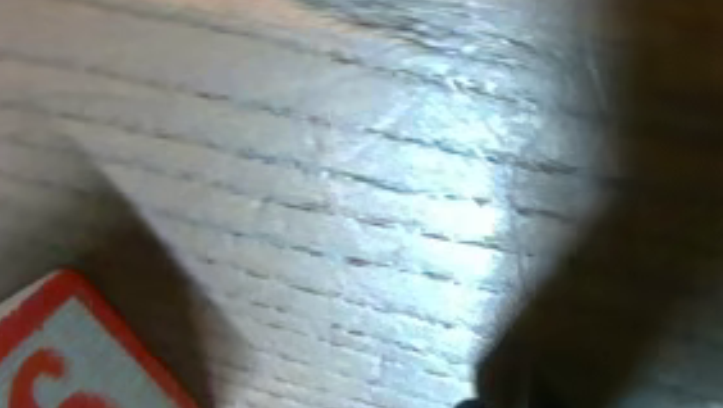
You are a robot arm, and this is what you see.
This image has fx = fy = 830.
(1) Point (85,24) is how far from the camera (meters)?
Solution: 0.093 meters
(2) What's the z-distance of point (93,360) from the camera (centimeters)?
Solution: 11.1 centimeters
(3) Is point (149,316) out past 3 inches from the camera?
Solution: yep
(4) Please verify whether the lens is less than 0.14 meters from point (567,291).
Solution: yep
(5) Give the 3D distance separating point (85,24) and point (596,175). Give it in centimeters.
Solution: 5.6 centimeters
